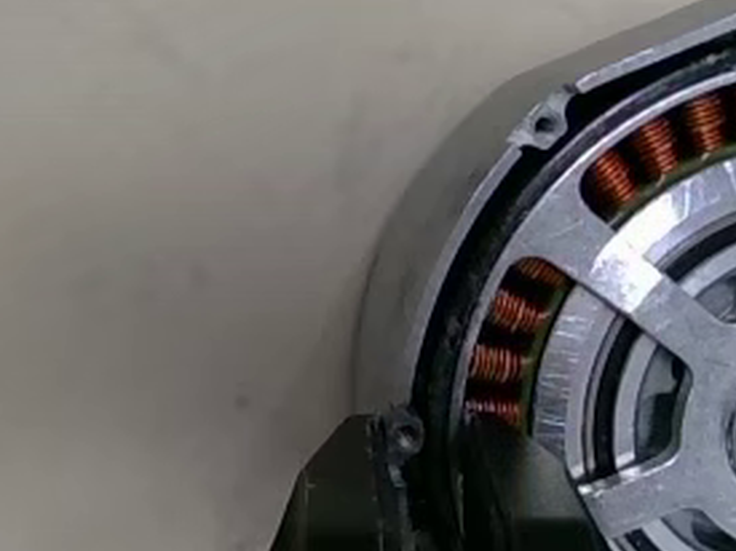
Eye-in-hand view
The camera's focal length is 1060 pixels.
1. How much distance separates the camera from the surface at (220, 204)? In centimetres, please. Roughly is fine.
13 cm
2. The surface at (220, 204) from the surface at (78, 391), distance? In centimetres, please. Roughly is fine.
3 cm
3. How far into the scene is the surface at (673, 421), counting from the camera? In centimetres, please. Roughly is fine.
11 cm
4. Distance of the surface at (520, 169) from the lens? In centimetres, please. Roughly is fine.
10 cm
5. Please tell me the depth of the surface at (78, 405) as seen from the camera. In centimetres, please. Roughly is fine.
13 cm
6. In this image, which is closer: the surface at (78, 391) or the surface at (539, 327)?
the surface at (539, 327)
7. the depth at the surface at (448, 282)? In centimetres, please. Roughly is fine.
10 cm
